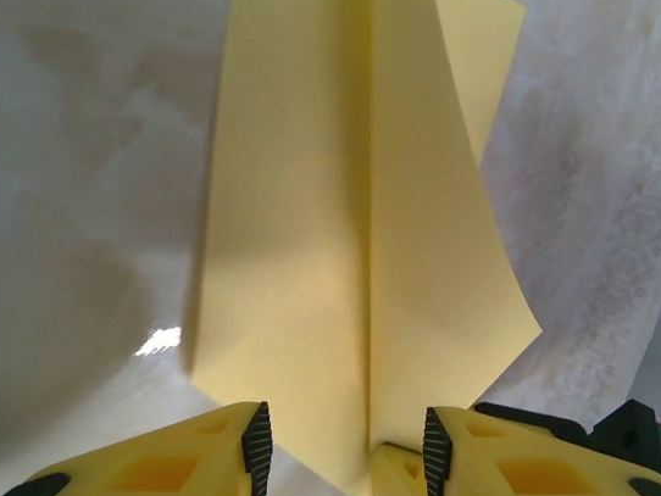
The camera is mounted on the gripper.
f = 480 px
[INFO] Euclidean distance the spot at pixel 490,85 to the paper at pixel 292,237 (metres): 0.09
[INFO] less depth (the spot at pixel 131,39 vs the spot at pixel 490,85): spot at pixel 131,39
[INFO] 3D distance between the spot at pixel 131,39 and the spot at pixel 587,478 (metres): 0.10
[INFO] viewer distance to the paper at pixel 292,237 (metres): 0.12
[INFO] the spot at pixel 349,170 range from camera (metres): 0.12
